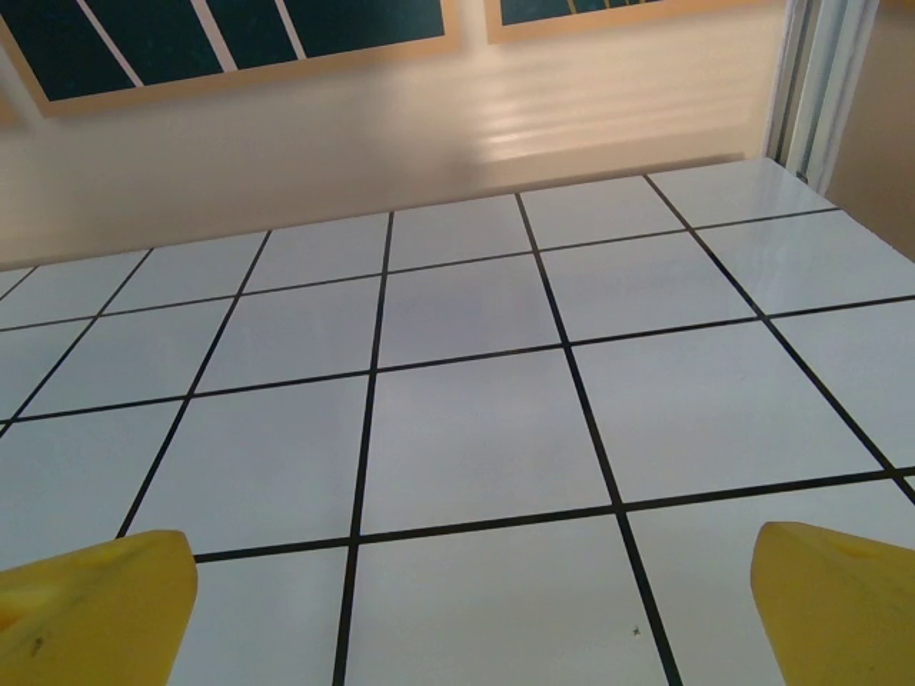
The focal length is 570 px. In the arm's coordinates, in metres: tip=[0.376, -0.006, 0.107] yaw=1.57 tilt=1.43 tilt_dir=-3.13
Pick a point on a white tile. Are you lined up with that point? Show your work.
White tile: pixel (532, 606)
Going straight down, the gripper lands: below the picture
Error right in the picture ≈ 0.009 m
Error up in the picture ≈ 0.047 m
Picture right, in the arm's axes = (cos(yaw), sin(yaw)) = (cos(1.57), sin(1.57)) = (0.001, 1.000)
Picture up, in the arm's axes = (-sin(yaw), cos(yaw)) = (-1.000, 0.001)
Move = error right · picture right + error up · picture up = 0.009 · (0.001, 1.000) + 0.047 · (-1.000, 0.001) = (-0.047, 0.009) m
New position = tip + move = (0.376, -0.006) + (-0.047, 0.009) = (0.329, 0.003) m
Distance to move = √((-0.047)² + 0.009²) = 0.048 m
Lined up (within 0.02 m)? 0.048 ≥ 0.02, so no
